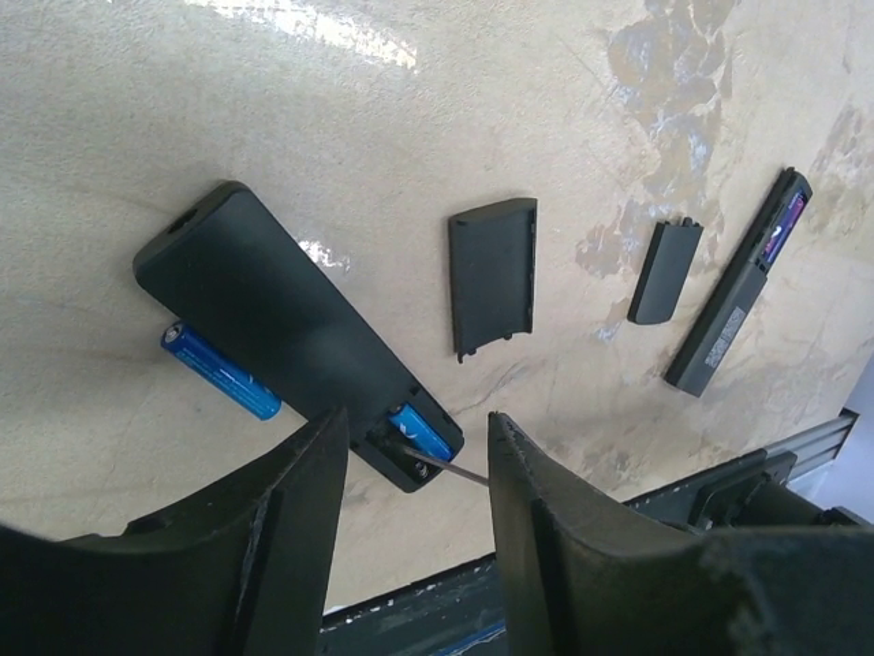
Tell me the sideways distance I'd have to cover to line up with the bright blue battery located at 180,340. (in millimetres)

Left 67 millimeters.

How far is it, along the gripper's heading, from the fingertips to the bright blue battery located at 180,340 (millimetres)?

Around 18 millimeters.

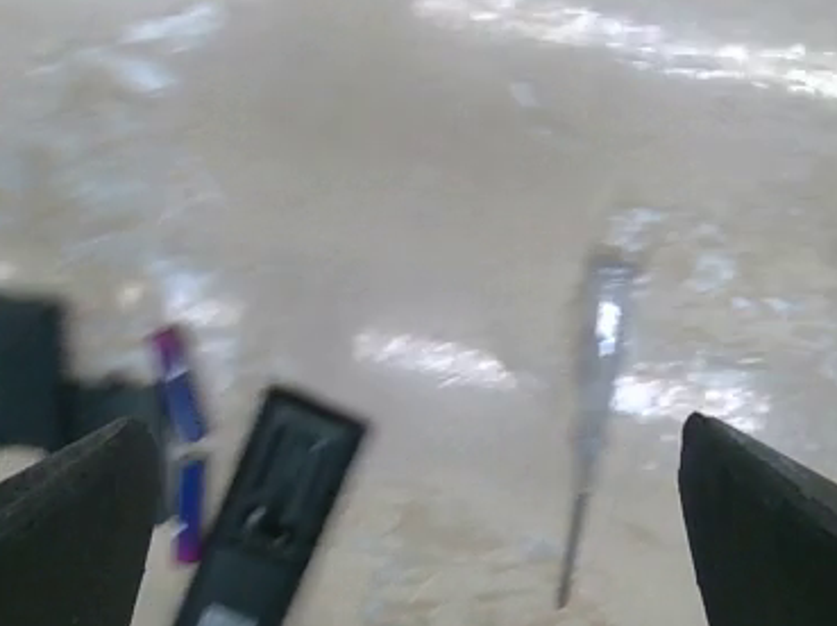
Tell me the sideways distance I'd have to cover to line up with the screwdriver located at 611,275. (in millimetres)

Right 66 millimeters.

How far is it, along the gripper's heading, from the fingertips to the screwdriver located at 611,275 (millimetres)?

Around 130 millimeters.

